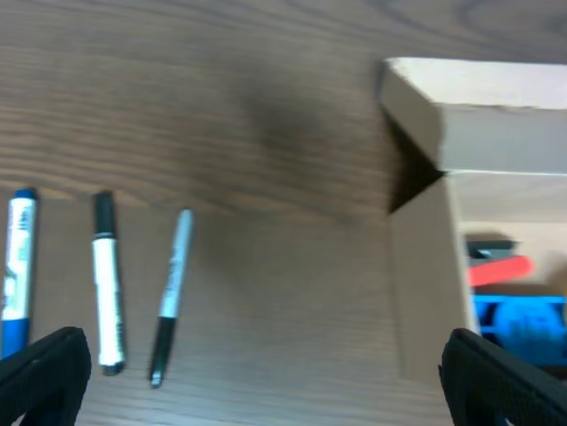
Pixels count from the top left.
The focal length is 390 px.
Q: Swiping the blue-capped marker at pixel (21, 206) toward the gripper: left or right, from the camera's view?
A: right
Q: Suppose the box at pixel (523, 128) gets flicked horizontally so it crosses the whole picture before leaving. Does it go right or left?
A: left
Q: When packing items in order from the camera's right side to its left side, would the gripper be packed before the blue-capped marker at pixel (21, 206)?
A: yes
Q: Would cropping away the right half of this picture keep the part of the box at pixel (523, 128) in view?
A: no
